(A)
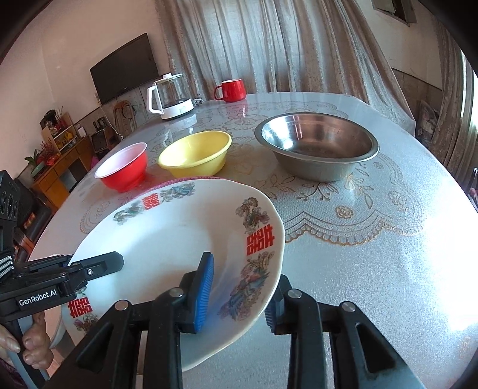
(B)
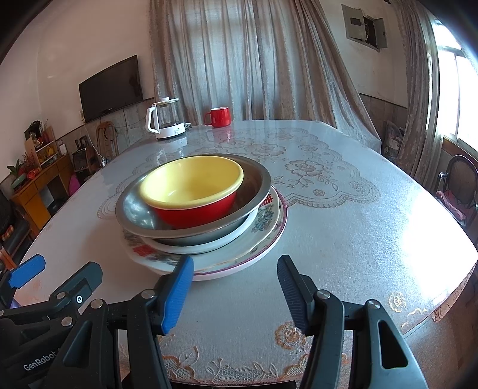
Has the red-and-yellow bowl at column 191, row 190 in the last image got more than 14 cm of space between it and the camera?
Yes.
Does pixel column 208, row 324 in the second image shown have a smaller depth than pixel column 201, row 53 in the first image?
Yes.
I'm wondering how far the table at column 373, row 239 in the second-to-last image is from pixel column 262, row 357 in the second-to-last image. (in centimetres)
15.1
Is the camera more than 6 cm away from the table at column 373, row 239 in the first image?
Yes.
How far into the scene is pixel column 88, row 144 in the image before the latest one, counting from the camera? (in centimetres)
202.1
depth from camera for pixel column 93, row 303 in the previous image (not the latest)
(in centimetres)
10.9
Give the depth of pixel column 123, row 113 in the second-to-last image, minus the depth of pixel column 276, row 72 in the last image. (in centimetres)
31.3
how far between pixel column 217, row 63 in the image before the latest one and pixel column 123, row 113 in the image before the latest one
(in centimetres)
132.4
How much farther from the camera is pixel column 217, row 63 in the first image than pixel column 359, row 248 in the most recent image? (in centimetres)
116.0
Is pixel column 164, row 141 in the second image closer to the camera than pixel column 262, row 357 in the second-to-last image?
No.
